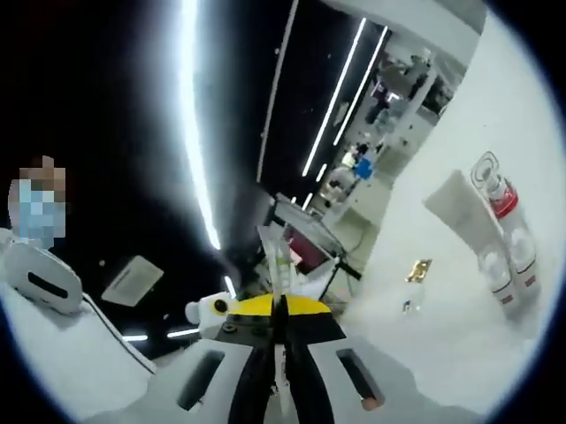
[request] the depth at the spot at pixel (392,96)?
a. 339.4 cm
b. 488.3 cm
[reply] a
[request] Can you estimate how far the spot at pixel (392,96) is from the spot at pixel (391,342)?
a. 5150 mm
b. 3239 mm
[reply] a
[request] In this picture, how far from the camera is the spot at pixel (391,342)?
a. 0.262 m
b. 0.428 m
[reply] a
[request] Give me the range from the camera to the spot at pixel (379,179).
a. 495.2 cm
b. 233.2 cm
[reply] b
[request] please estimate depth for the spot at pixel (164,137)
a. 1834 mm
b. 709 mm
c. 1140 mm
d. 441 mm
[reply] a
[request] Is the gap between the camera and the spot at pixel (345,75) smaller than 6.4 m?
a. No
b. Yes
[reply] b
